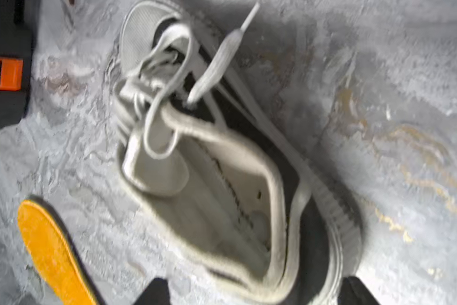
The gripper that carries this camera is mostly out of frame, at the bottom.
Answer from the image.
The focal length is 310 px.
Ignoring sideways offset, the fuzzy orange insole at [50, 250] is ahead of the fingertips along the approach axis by 211 mm.
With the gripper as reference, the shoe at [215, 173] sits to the left.
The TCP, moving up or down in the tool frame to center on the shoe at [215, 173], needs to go 44 mm down.
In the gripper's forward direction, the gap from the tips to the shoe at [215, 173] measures 119 mm.
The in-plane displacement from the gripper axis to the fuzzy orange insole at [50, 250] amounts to 254 mm to the left and 219 mm down.
